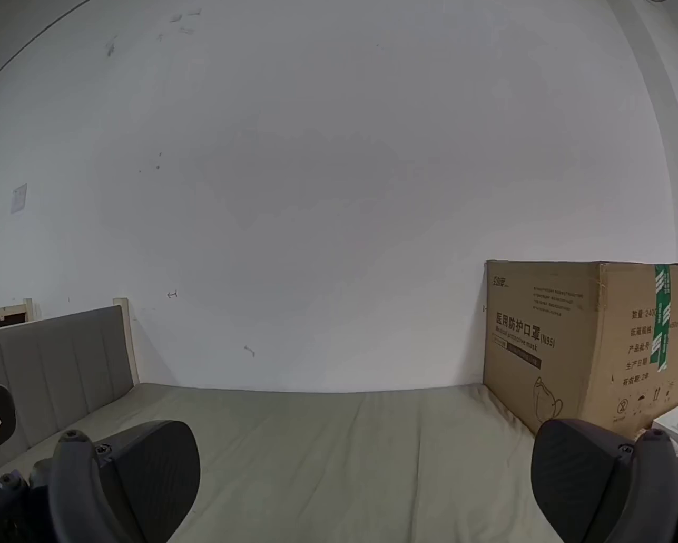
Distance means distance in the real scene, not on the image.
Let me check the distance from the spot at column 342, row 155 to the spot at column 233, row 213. Roughly 46.8 centimeters
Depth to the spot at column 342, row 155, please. Roughly 107.6 centimeters
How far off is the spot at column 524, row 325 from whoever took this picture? Roughly 77.6 centimeters
